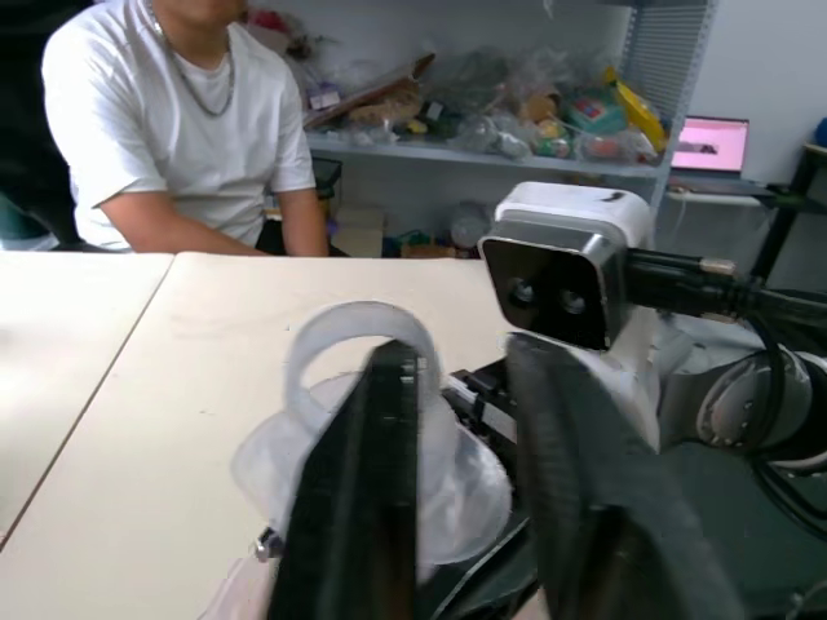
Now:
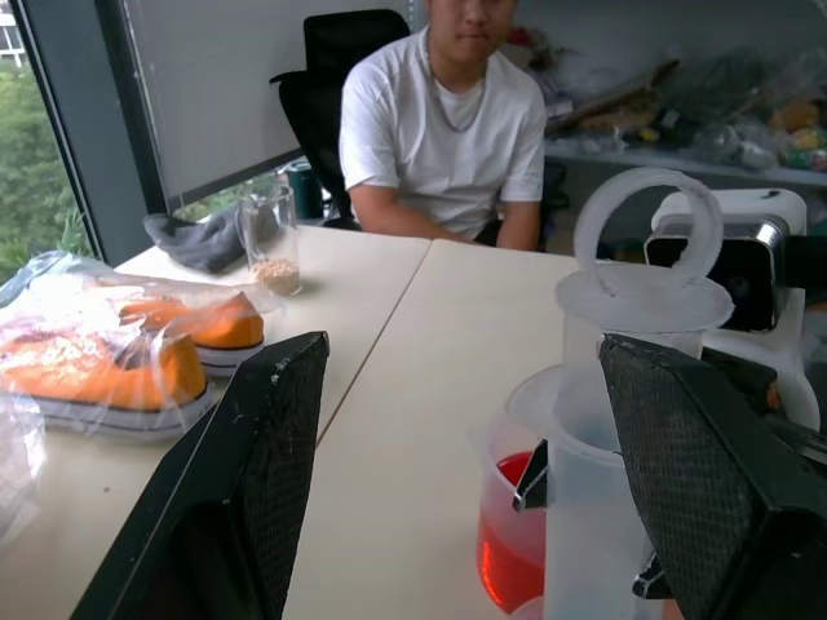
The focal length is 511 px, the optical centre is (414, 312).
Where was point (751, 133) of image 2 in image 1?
[506, 124]
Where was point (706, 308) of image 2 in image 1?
moved
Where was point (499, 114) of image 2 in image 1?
[253, 98]
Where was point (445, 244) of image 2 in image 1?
[192, 258]
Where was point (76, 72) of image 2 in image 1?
out of view
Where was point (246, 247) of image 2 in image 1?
out of view
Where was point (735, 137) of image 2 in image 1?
[494, 127]
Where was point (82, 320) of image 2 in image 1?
out of view
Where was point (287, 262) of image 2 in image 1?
out of view
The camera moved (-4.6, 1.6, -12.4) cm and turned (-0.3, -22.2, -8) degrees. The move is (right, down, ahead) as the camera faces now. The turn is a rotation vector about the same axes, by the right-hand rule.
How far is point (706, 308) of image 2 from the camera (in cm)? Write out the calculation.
Same point in image 1: it moved, so can't triangulate
Depth ≈ 14.1 cm
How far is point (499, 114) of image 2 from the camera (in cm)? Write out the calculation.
Same point in image 1: (253, 98)
Lens distortion: small
Without the rotation = (253, 98) rotated by (0.3, 22.2, 8) degrees = (486, 96)
Shift in y = 96 - 114 = -18 px
Pixels from centre = 96 - 312 = -216 px
Depth = (focal length · move down - pixels from centre · move ahead) / shift = (511 · 1.6 - (-216) · (-12.4)) / (-18) = (817.6 - 2678.4) / (-18) = -1860.8 / (-18) = 103.4 cm
